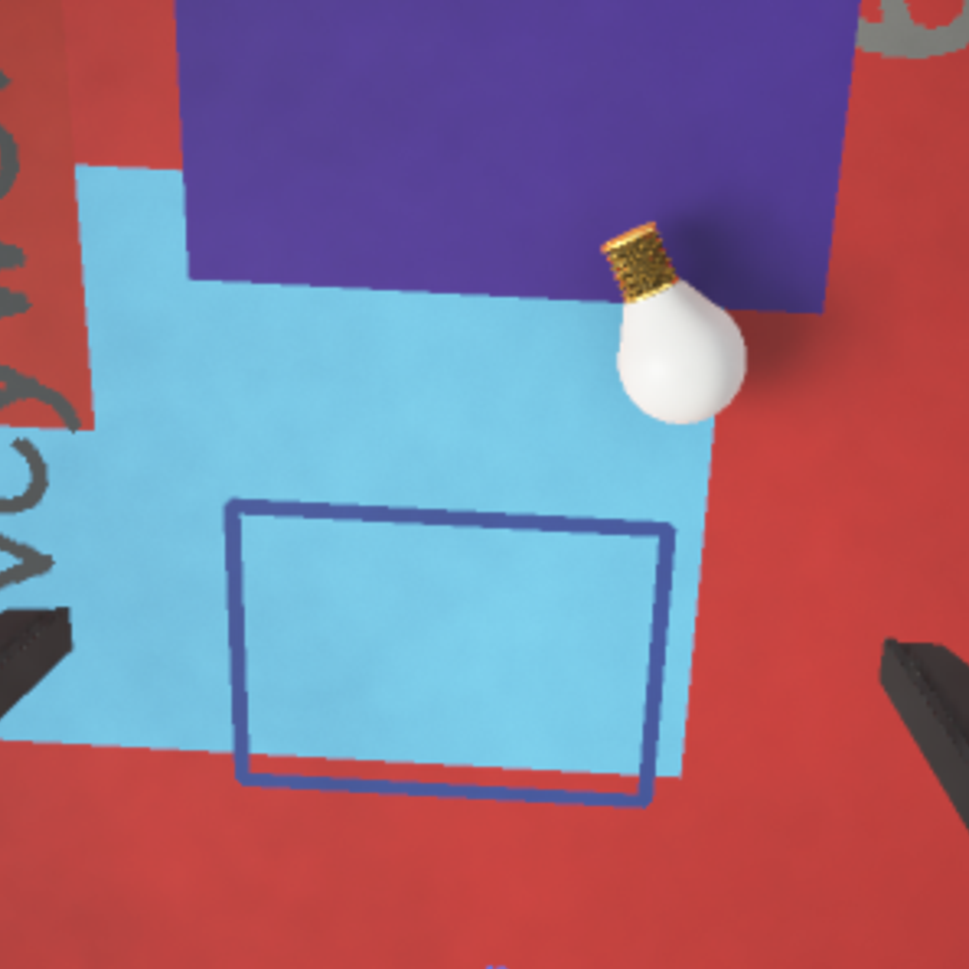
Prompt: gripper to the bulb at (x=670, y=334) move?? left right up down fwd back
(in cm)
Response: right by 3.1 centimetres, up by 3.0 centimetres and forward by 7.0 centimetres

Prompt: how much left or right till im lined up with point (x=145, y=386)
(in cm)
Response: left by 7.9 centimetres

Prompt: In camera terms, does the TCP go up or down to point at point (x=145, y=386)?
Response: up

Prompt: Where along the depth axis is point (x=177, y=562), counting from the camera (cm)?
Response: ~23.6 centimetres

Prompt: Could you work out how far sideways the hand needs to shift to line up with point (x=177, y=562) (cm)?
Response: left by 7.6 centimetres

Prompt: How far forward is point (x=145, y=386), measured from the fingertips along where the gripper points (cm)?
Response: ~9.4 centimetres

